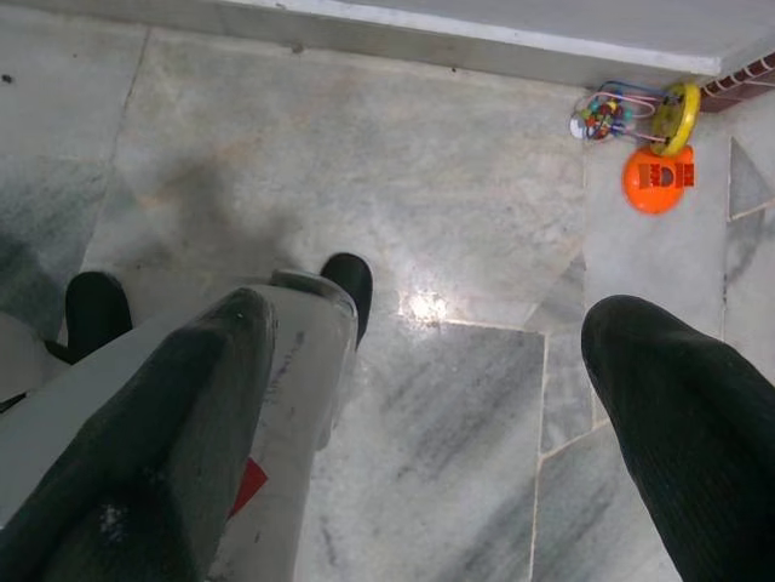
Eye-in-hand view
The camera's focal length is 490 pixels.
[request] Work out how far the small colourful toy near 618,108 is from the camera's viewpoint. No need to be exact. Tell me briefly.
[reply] I'd say 632 mm.
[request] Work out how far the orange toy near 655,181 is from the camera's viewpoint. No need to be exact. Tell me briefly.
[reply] I'd say 629 mm.
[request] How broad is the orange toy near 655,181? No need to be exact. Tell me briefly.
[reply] Maybe 87 mm.
